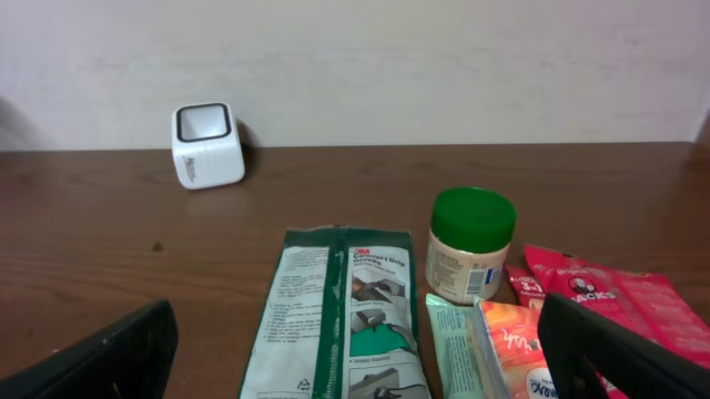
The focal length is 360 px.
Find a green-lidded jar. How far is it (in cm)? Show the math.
Position in the image: (474, 212)
Endpoints: (429, 237), (506, 253)
Span in pixels = √((506 − 429)² + (253 − 237)²) = 79 px
Actual span ≈ 6.2 cm
Depth = focal length × actual span / span in pixels = 360 × 6.2 / 79 = 28.3 cm
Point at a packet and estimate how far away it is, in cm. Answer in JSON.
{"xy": [334, 350], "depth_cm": 26.1}
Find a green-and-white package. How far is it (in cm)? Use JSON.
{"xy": [459, 375], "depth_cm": 23.4}
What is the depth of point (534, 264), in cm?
32.4
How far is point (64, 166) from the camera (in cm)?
58.2
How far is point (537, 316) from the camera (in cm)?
24.8
